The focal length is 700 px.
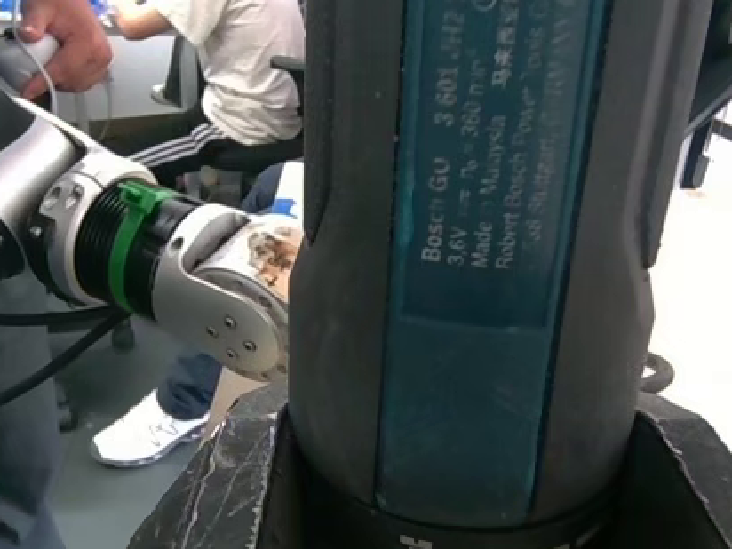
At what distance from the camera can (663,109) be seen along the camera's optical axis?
60mm

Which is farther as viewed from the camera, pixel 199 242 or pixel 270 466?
pixel 199 242

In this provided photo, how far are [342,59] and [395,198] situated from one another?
0.01 meters

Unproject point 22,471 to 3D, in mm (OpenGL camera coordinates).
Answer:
(-409, -236, -834)

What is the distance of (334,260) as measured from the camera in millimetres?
65

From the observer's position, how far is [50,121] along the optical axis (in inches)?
12.09

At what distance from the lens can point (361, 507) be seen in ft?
0.23

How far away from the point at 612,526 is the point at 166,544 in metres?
0.05

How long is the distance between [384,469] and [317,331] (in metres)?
0.01

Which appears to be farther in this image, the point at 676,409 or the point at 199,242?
the point at 199,242

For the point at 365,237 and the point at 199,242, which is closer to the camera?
the point at 365,237

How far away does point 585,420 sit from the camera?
2.56 inches

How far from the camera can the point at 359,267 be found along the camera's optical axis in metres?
0.06

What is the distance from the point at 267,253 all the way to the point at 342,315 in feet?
0.67

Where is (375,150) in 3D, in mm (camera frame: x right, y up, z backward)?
(1, 11, -61)

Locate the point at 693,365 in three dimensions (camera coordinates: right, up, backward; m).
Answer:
(0.190, -0.052, -0.391)

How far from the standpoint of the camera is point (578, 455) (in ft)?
0.22

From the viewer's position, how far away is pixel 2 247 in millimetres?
290

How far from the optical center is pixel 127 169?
0.30m

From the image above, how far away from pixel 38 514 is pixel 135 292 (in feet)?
2.44
